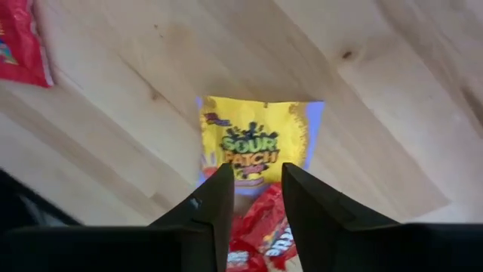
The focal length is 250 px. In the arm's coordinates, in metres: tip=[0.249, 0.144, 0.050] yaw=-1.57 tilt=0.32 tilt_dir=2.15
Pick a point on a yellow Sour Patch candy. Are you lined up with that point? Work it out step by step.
Yellow Sour Patch candy: pixel (259, 134)
Where the gripper would land: (278, 130)
Gap right in the image ≈ -0.011 m
Gap up in the image ≈ -0.004 m
Image right, in the arm's axes = (cos(yaw), sin(yaw)) = (cos(-1.57), sin(-1.57)) = (0.001, -1.000)
Image up, in the arm's axes = (-sin(yaw), cos(yaw)) = (1.000, 0.001)
Move = gap right × image right + gap up × image up = -0.011 × (0.001, -1.000) + (-0.004) × (1.000, 0.001) = (-0.004, 0.011) m
New position = tip + move = (0.249, 0.144) + (-0.004, 0.011) = (0.245, 0.155) m
Length of the move = √((-0.004)² + 0.011²) = 0.012 m
Lined up (within 0.02 m)? 0.012 < 0.02, so yes
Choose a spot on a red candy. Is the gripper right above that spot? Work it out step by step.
Red candy: pixel (24, 67)
Where the gripper would land: (278, 130)
Gap right in the image ≈ -0.175 m
Gap up in the image ≈ 0.027 m
Image right, in the arm's axes = (cos(yaw), sin(yaw)) = (cos(-1.57), sin(-1.57)) = (0.001, -1.000)
Image up, in the arm's axes = (-sin(yaw), cos(yaw)) = (1.000, 0.001)
Move = gap right × image right + gap up × image up = -0.175 × (0.001, -1.000) + 0.027 × (1.000, 0.001) = (0.027, 0.175) m
New position = tip + move = (0.249, 0.144) + (0.027, 0.175) = (0.276, 0.319) m
Length of the move = √(0.027² + 0.175²) = 0.177 m
Lined up (within 0.02 m)? 0.177 ≥ 0.02, so no
